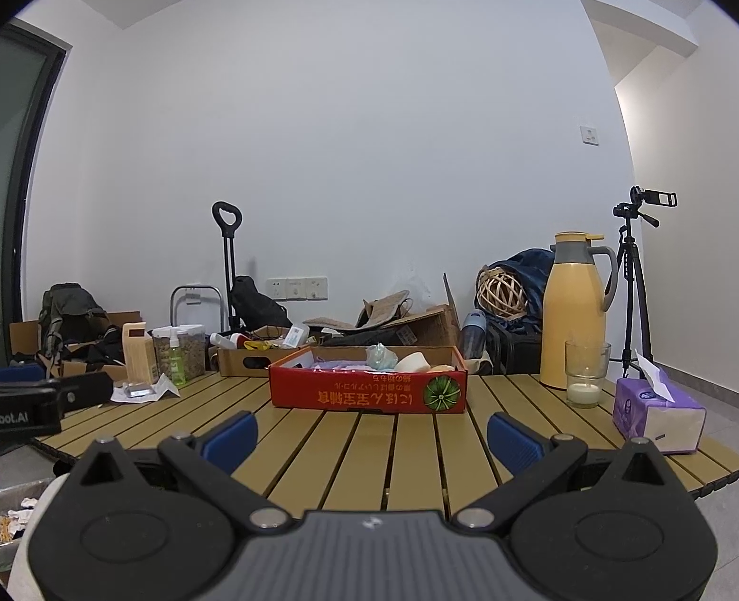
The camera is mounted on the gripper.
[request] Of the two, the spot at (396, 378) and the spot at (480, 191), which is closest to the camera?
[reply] The nearer one is the spot at (396, 378).
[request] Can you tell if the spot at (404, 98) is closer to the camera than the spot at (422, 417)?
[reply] No
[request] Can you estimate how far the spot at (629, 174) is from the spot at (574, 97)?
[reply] Around 0.43m.
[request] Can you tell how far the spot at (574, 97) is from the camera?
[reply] That's 1.22m.
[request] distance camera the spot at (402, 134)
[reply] About 1.33m from the camera.
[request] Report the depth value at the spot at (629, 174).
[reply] Its depth is about 1.21m.
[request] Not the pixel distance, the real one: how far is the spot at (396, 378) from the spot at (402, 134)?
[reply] 1.13m
